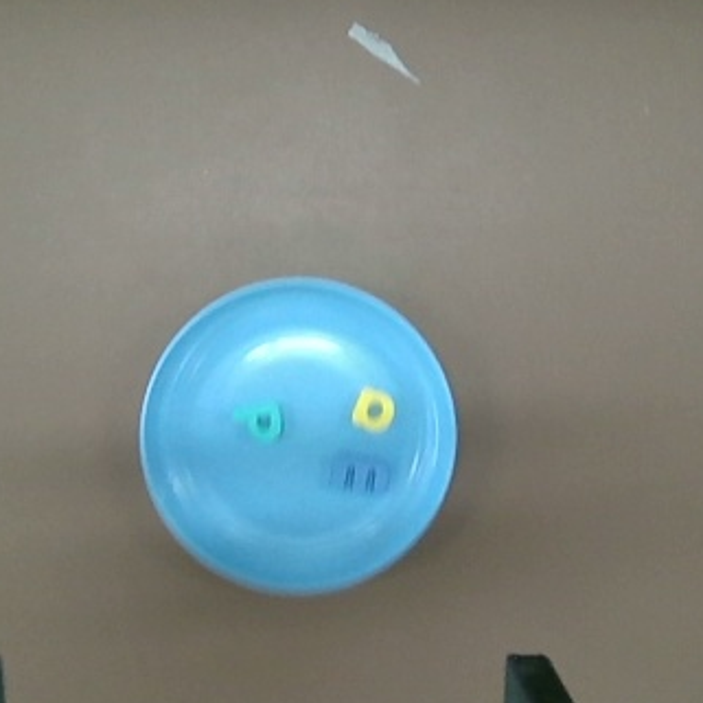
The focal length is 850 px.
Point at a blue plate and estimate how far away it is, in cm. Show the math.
Position in the image: (296, 421)
Edges: (186, 548), (409, 325)
Span in pixels = √((409 − 186)² + (548 − 325)²) = 315 px
Physical span ≈ 19.9 cm
Depth = focal length × physical span ÷ span in pixels = 850 × 19.9 ÷ 315 = 53.7 cm
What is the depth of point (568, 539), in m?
0.564
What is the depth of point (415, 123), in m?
0.543
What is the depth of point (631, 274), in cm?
55.1
